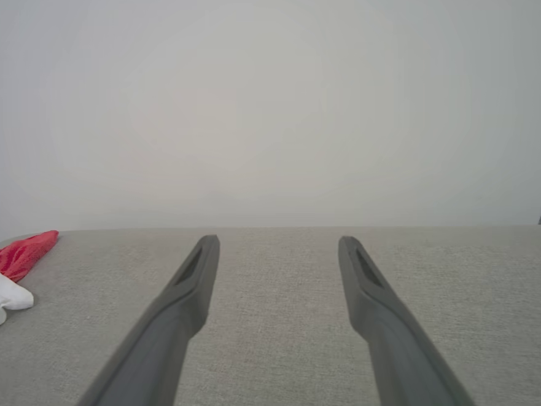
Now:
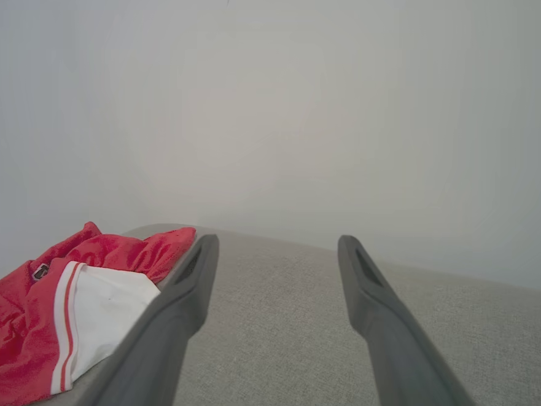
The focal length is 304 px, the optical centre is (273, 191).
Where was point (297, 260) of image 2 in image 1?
[156, 235]
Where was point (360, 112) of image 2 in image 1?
[199, 103]
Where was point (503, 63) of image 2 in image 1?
[291, 59]
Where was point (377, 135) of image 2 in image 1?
[216, 122]
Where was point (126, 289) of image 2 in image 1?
out of view
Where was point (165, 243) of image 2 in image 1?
[21, 246]
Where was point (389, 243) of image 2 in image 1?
[244, 212]
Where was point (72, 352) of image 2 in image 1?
out of view
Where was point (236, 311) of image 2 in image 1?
[95, 283]
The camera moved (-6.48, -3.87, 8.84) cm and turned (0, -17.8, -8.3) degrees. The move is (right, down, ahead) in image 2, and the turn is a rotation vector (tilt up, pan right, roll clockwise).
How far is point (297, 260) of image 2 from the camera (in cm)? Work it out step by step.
Match in image 1: (156, 235)
Lens distortion: small
Corrected for the turn = (156, 235) rotated by (0, 17.8, 8.3) degrees = (251, 222)
Parallax in x = 251 − 297 = -46 px
Pixels from centre = 251 − 273 = -22 px
Depth = (focal length × move right − pixels from centre × move ahead) ÷ parallax = (304 × (-6.48) − (-22) × 8.84) ÷ (-46) = (-1969.92 − (-194.48)) ÷ (-46) = -1775.44 ÷ (-46) = 38.6 cm
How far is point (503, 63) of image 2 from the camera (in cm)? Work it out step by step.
Match in image 1: (291, 59)
Lens distortion: too large to triangulate
Depth ≈ 32.8 cm
